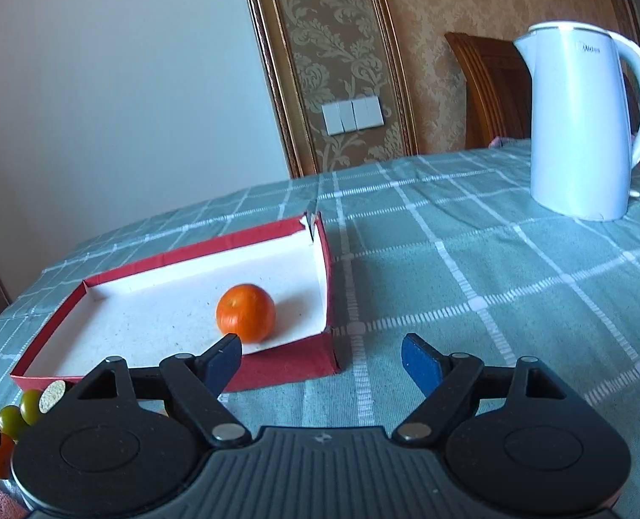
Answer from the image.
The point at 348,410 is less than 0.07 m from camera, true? No
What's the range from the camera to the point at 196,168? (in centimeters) 85.2 cm or so.
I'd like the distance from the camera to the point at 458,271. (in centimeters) It's about 25.0 cm away.
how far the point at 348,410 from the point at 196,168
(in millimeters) Around 861 mm, point to point.
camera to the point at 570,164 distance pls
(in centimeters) 26.4 cm, roughly.
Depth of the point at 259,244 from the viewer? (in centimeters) 34.2 cm from the camera.
